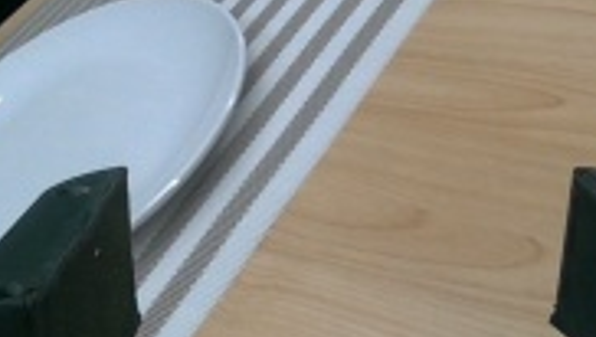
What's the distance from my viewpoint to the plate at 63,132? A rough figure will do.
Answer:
Maybe 15 in.
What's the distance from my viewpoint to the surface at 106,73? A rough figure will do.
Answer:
Maybe 15 in.
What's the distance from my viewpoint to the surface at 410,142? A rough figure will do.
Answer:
Maybe 11 in.
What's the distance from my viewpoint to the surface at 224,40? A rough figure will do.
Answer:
Maybe 14 in.
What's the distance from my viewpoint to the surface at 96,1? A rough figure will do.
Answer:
Maybe 18 in.
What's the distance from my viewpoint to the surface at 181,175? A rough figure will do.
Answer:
Maybe 11 in.
